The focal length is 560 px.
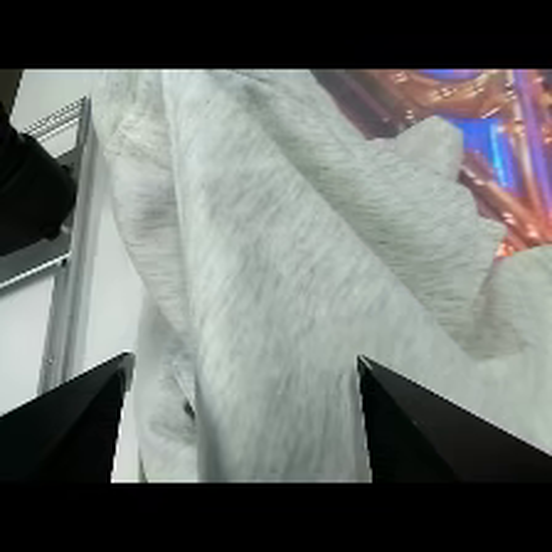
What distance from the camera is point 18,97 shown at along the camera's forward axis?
960 millimetres

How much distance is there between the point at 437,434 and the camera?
0.261 feet

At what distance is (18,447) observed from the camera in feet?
0.246

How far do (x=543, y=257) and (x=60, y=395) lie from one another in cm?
34.0

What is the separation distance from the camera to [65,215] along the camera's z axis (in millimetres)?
649

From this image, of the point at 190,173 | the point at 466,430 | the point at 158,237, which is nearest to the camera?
the point at 466,430

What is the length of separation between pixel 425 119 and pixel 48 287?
1.363 ft

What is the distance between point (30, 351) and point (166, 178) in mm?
387

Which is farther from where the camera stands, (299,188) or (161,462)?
(161,462)

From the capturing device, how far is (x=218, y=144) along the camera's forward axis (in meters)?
0.175

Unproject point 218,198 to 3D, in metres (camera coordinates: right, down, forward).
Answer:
(-0.006, -0.032, 0.167)

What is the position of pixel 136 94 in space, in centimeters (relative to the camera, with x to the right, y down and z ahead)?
(-4.3, -8.8, 23.4)

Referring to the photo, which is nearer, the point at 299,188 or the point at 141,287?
the point at 299,188

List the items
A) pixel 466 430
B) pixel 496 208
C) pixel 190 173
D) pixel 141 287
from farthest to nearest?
pixel 141 287 > pixel 496 208 > pixel 190 173 > pixel 466 430

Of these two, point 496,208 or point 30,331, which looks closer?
point 496,208

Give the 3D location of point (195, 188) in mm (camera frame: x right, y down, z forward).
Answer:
(-13, -35, 169)

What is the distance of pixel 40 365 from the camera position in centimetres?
54.7

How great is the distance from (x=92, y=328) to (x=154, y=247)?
0.312m

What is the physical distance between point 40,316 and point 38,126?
0.370m

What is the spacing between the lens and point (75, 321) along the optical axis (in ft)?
1.861

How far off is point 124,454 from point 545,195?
36.2 centimetres

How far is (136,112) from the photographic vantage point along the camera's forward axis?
23.7cm

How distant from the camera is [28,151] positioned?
0.601m
